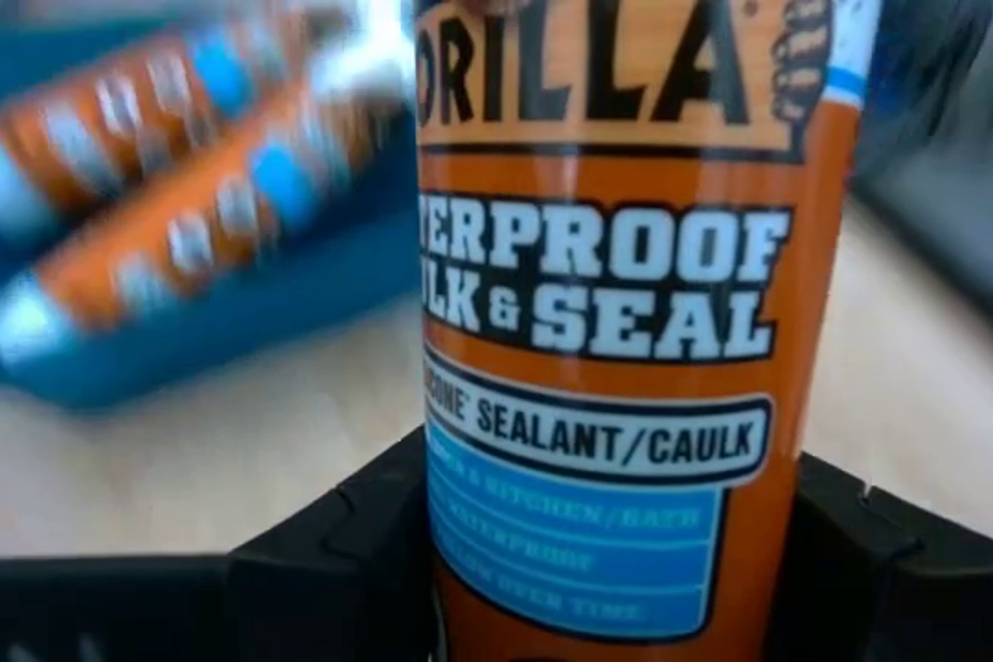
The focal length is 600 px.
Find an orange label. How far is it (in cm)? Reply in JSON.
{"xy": [604, 313], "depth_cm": 5.3}
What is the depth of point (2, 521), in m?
0.228
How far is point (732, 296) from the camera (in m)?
0.053
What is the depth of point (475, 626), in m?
0.069
